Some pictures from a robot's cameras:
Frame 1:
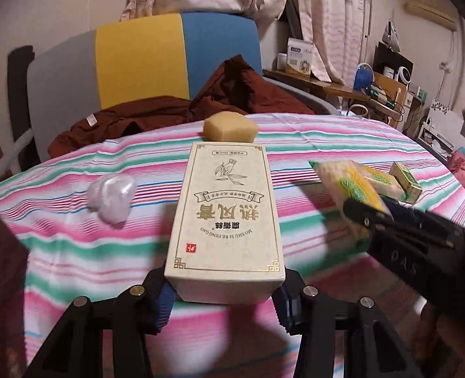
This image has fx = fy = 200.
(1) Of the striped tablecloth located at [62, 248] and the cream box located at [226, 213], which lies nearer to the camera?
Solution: cream box
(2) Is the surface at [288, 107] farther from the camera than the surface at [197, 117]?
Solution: Yes.
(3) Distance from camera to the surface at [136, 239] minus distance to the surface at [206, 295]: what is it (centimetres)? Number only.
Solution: 5
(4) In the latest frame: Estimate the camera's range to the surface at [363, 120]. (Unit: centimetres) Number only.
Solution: 49
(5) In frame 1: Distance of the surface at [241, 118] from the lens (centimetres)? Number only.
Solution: 28
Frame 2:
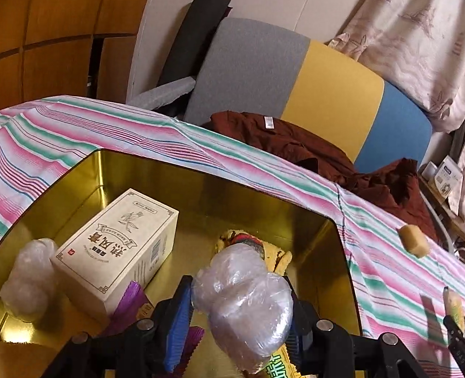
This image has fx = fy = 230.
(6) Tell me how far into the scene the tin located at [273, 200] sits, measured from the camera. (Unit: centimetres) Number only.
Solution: 23
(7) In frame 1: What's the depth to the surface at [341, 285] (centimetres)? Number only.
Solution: 13
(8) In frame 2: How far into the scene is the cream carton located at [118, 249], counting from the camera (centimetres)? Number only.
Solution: 13
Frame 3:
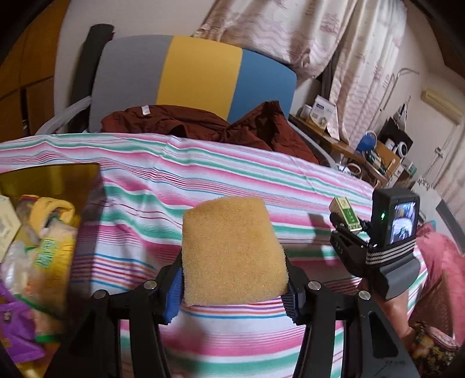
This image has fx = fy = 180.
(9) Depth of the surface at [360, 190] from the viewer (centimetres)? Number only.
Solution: 54
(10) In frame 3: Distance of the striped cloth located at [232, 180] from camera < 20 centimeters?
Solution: No.
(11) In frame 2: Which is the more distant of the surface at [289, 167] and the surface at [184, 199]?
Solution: surface at [289, 167]
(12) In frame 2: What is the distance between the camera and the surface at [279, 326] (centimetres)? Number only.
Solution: 8
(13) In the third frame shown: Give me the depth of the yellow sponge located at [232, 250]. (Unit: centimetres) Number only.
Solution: 9
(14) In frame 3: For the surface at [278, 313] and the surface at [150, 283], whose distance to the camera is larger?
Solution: surface at [278, 313]
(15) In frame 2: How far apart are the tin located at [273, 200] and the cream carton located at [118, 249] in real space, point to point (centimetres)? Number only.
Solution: 15
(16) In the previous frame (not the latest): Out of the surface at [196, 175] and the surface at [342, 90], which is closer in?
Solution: surface at [196, 175]
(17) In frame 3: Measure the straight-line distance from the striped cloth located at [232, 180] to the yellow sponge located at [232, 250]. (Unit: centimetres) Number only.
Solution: 23
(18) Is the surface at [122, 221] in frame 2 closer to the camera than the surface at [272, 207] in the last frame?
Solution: Yes.
